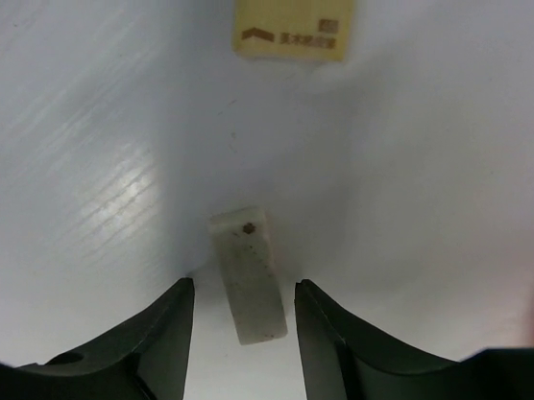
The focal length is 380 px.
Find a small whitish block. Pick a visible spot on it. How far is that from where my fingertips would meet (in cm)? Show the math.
Where the fingertips would meet: pixel (242, 289), depth ≈ 14.9 cm
Small whitish block: pixel (247, 275), depth ≈ 13.9 cm
Forward = object depth - fingertip depth = 13.9 - 14.9 = -1.0 cm
Right of the fingertips ≈ 0.2 cm
Down from the fingertips ≈ -0.6 cm
Total distance = sqrt(forward^2 + right^2 + down^2) = sqrt((-1.0)^2 + 0.2^2 + (-0.6)^2) = 1.2 cm
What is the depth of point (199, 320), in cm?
15.8
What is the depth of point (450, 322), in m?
0.168
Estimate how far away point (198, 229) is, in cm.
13.9
